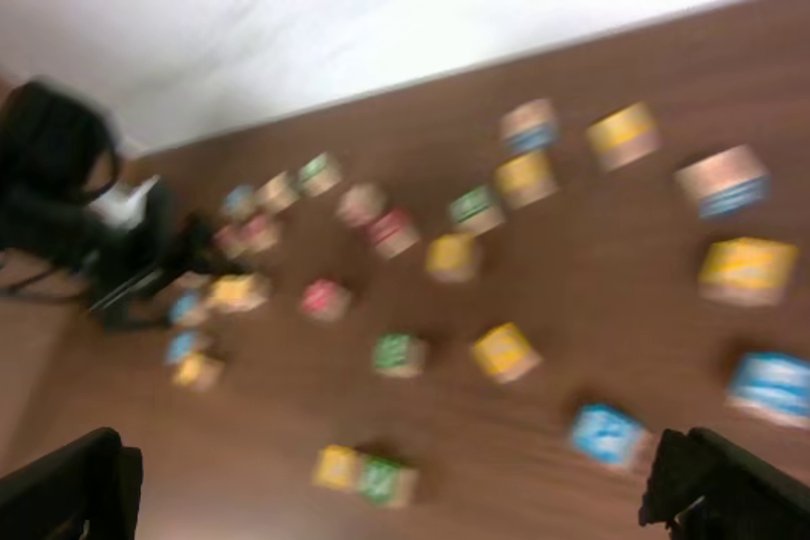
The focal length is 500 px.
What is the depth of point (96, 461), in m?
0.079
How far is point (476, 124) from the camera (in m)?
0.563
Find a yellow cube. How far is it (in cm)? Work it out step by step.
Pixel: (507, 358)
Opposite edges: (488, 332), (521, 375)
Apparent size = √((521 − 488)² + (375 − 332)²) = 54 px
Real size ≈ 4.3 cm
Depth = focal length × real size / apparent size = 500 × 4.3 / 54 = 39.8 cm
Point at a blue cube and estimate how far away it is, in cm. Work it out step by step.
Pixel: (608, 432)
Opposite edges: (577, 420), (638, 451)
Apparent size = √((638 − 577)² + (451 − 420)²) = 68 px
Real size ≈ 4.3 cm
Depth = focal length × real size / apparent size = 500 × 4.3 / 68 = 31.6 cm
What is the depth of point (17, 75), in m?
0.891
